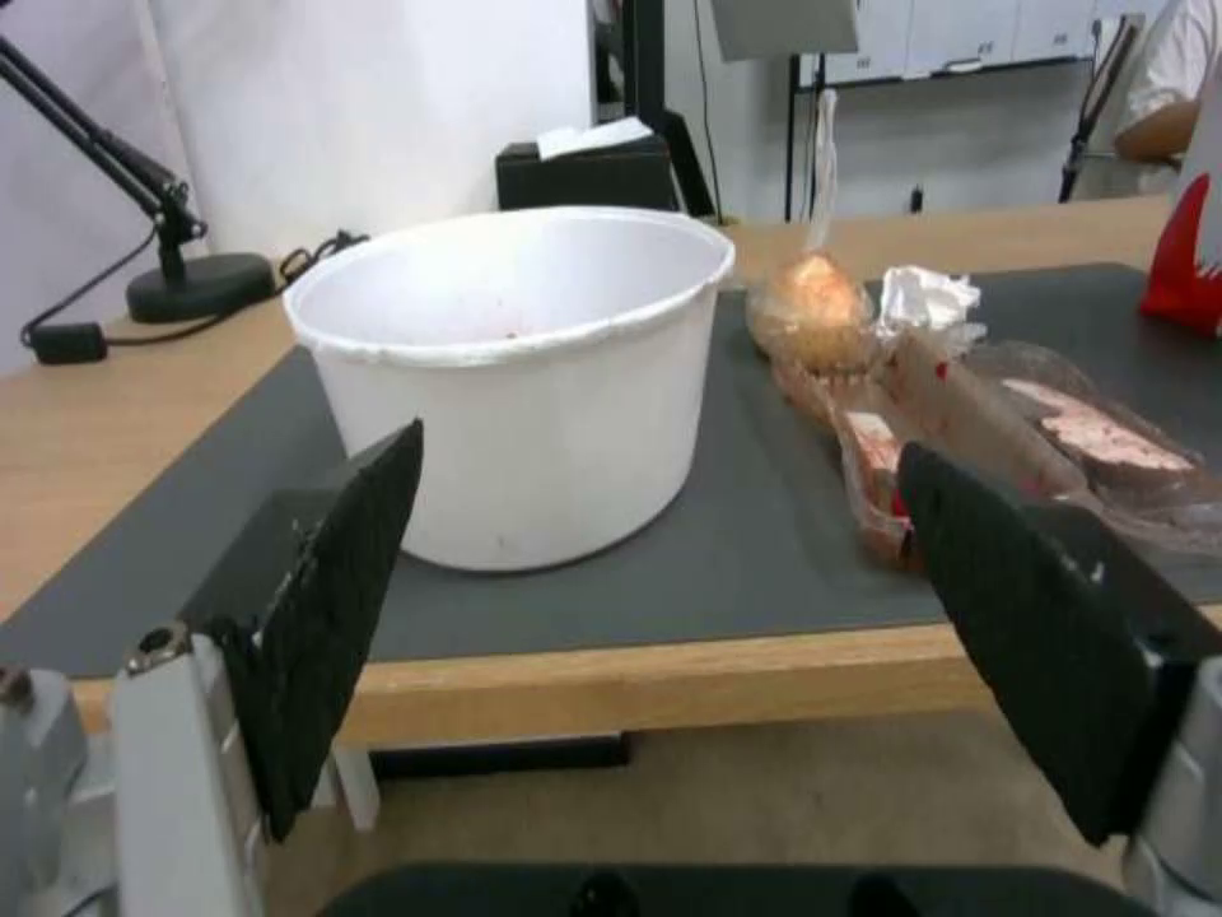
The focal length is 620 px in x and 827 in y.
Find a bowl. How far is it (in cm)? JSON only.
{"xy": [523, 371], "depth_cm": 23.9}
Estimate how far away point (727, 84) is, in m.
2.707
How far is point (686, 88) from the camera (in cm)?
271.1
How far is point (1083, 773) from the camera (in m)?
0.081
